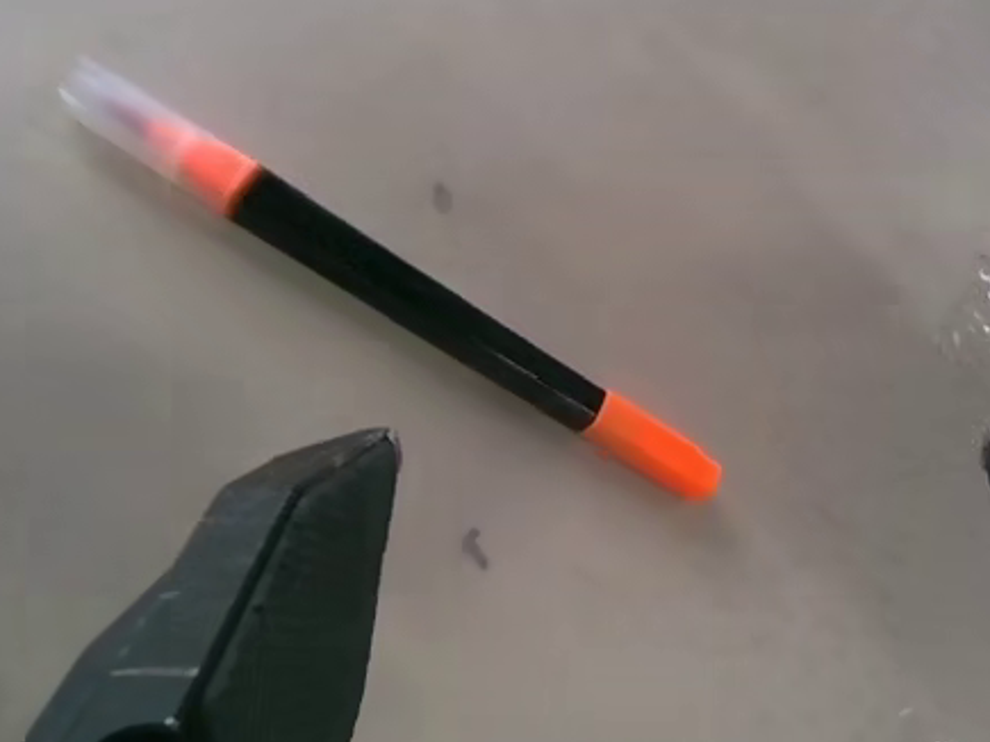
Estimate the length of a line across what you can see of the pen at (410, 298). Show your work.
Real size ≈ 14.0 cm
Edges: (68, 80), (715, 493)
Size in pixels = sqrt((715 - 68)^2 + (493 - 80)^2) = 768 px
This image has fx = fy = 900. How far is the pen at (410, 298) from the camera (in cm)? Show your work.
Distance from the camera = focal length * real size / size in pixels = 900 * 14.0 / 768 = 16.4 cm
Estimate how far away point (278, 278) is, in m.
0.157
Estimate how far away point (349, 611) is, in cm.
8.3
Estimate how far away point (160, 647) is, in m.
0.060
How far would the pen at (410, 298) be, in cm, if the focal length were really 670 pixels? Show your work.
Distance from the camera = focal length * real size / size in pixels = 670 * 14.0 / 768 = 12.2 cm
